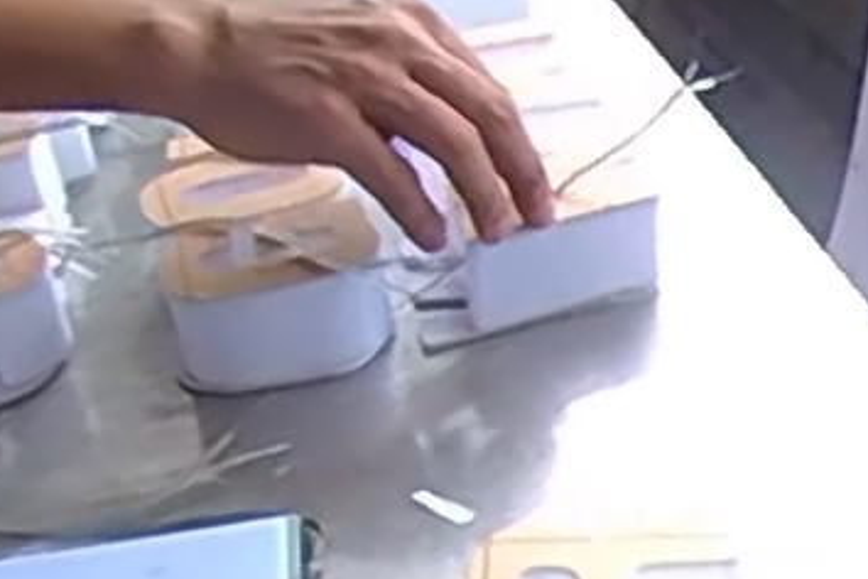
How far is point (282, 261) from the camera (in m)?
0.659
